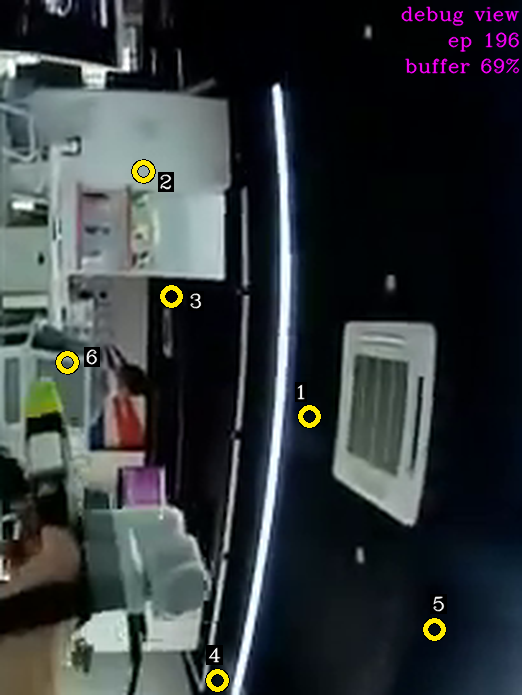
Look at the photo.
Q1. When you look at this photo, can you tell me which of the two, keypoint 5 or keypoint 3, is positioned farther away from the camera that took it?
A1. Keypoint 3

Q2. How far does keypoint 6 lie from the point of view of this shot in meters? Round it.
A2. 2.6 m

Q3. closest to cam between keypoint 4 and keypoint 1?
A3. Keypoint 1

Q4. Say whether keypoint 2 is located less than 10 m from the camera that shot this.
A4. Yes

